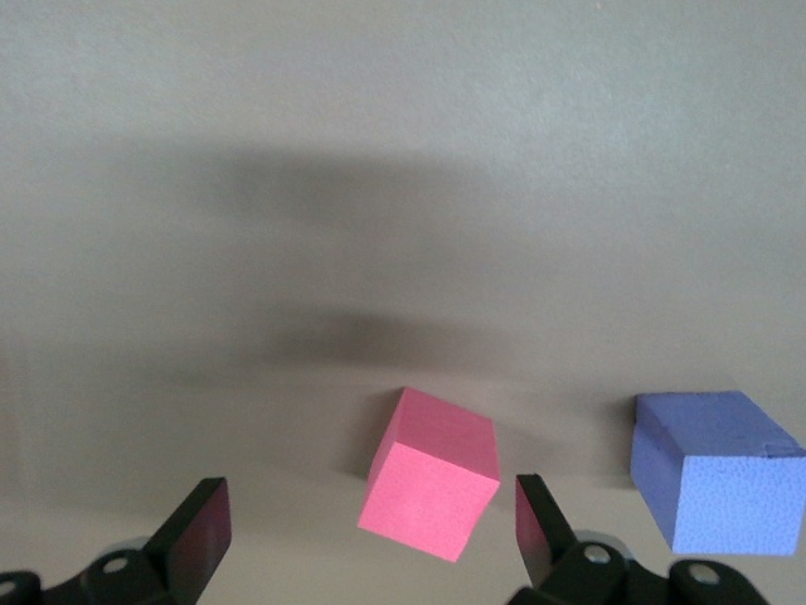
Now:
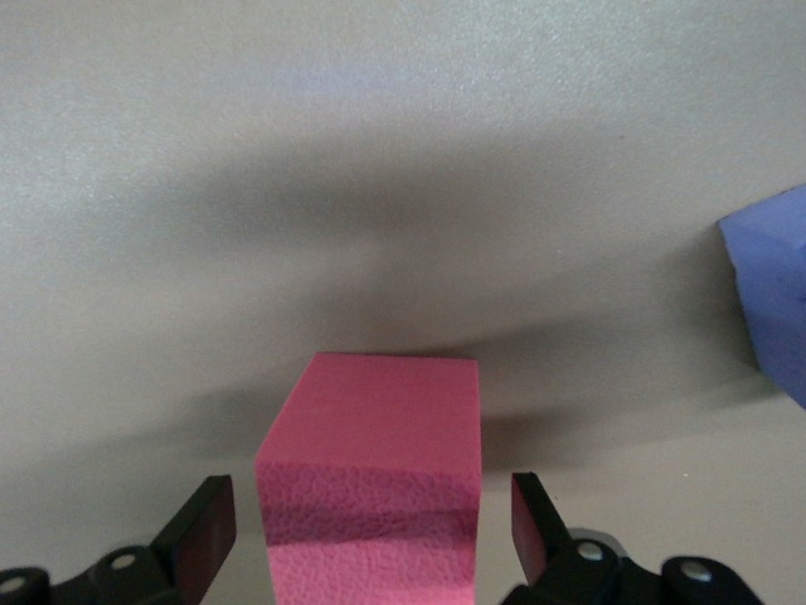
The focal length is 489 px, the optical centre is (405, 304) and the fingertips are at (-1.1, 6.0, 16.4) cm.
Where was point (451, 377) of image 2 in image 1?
[481, 426]
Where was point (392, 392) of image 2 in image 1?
[456, 425]
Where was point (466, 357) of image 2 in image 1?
[489, 417]
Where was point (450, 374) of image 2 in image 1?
[480, 424]
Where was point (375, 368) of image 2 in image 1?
[443, 408]
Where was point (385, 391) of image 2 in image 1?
[452, 423]
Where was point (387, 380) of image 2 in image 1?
[451, 416]
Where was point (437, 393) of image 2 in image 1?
[478, 433]
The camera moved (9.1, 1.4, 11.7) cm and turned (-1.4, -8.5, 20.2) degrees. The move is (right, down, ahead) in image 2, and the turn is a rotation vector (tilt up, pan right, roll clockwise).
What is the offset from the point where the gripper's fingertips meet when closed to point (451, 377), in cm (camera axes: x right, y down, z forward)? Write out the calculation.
Match in image 1: (481, 426)
Lens distortion: small
Without the rotation = (481, 426) rotated by (1.4, 8.5, -20.2) degrees = (593, 370)
Disparity in x = 593 − 451 = 142 px
Pixels from centre = 593 − 405 = 188 px
Depth = (focal length × move right − pixels from centre × move ahead) / disparity = (489 × 9.1 − 188 × 11.7) / 142 = (4449.9 − 2199.6) / 142 = 2250.3 / 142 = 15.8 cm
Right of the camera = (x − centre x) × depth / focal length = (451 − 405) × 15.8 / 489 = 1.5 cm
Down from the camera = (y − centre y) × depth / focal length = (377 − 304) × 15.8 / 489 = 2.4 cm
From the fingertips = (right, down, depth) − fingertips = (1.5, 2.4, 15.8) − (-1.1, 6.0, 16.4) = (2.6, -3.6, -0.6) cm
Between the fingers? no
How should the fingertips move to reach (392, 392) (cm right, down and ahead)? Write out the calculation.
Match in image 1: (456, 425)
Lens distortion: small
Without the rotation = (456, 425) rotated by (1.4, 8.5, -20.2) degrees = (567, 378)
Disparity in x = 567 − 392 = 175 px
Pixels from centre = 567 − 405 = 162 px
Depth = (focal length × move right − pixels from centre × move ahead) / disparity = (489 × 9.1 − 162 × 11.7) / 175 = (4449.9 − 1895.4) / 175 = 2554.5 / 175 = 14.6 cm
Right of the camera = (x − centre x) × depth / focal length = (392 − 405) × 14.6 / 489 = -0.4 cm
Down from the camera = (y − centre y) × depth / focal length = (392 − 304) × 14.6 / 489 = 2.6 cm
From the fingertips = (right, down, depth) − fingertips = (-0.4, 2.6, 14.6) − (-1.1, 6.0, 16.4) = (0.7, -3.4, -1.8) cm
Between the fingers? no
